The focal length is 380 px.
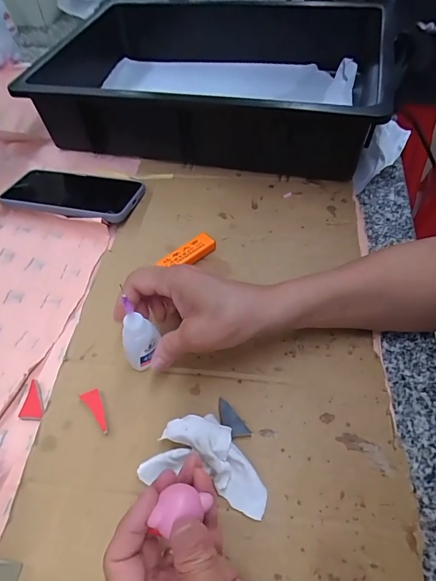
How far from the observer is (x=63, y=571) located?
25.0 centimetres

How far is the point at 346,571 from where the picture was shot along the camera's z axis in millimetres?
245

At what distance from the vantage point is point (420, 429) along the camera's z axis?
300mm

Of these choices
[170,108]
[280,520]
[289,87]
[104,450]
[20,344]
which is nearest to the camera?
[280,520]

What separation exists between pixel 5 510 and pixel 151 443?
117mm

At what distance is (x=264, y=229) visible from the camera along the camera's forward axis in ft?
1.42

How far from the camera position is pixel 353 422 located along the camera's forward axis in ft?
0.99

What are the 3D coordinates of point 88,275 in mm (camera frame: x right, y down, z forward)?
(-140, -15, 408)

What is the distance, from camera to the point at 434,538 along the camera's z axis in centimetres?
25.6

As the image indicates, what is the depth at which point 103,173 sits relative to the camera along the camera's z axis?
50.3cm

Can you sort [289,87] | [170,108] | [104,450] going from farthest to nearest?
1. [289,87]
2. [170,108]
3. [104,450]

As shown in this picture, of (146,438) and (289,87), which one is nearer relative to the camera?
(146,438)

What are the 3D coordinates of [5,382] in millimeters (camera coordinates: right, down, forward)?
(-191, 83, 338)

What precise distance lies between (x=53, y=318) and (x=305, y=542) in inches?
11.63

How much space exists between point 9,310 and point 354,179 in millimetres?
424

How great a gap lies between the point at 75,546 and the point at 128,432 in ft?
0.27

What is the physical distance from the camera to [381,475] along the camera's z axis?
27.9 centimetres

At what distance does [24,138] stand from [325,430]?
56.2 cm

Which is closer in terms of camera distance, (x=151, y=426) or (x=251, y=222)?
(x=151, y=426)

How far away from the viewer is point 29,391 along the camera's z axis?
331mm

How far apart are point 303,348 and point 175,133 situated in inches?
12.24

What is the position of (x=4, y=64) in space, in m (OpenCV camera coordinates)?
(-0.392, -0.413, 0.710)

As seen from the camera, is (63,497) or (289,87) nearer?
(63,497)
